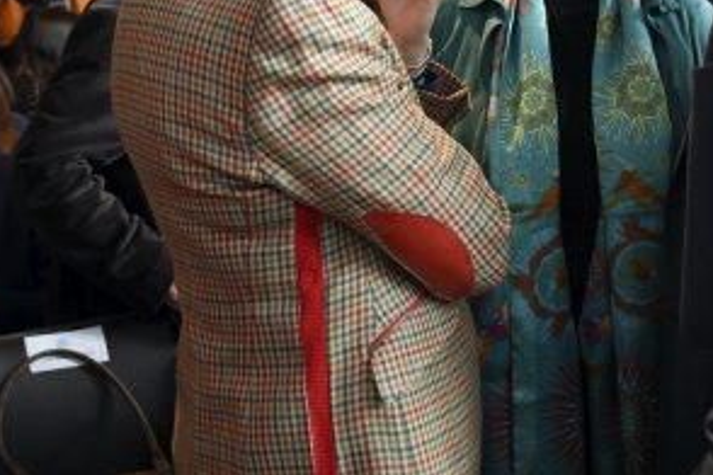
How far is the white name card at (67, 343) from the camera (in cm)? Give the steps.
Edge pixels: (25, 355), (107, 344)
Actual size: about 12.4 cm
Size in pixels = sqrt((107 - 25)^2 + (355 - 344)^2) = 83 px
Focal length: about 1390 px
Distance from the camera = focal length * actual size / size in pixels = 1390 * 12.4 / 83 = 207.7 cm
